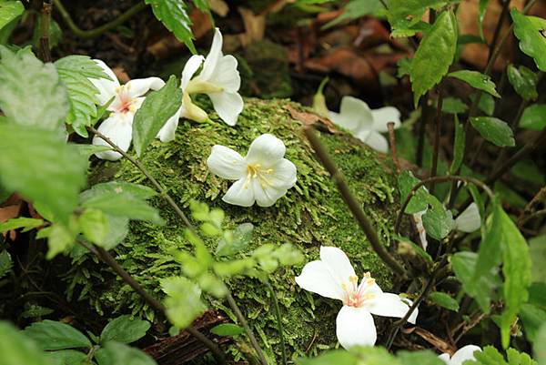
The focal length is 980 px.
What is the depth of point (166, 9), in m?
0.55
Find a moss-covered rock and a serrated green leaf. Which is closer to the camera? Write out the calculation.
Moss-covered rock: pixel (272, 225), depth: about 54.1 cm
Serrated green leaf: pixel (434, 55), depth: about 48.6 cm
Depths: 48.6 < 54.1
Answer: serrated green leaf
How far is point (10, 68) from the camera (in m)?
0.39
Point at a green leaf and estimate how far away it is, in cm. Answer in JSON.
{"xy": [512, 274], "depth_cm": 39.0}
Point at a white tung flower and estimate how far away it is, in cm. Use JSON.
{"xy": [351, 297], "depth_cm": 50.8}
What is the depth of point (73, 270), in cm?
51.5
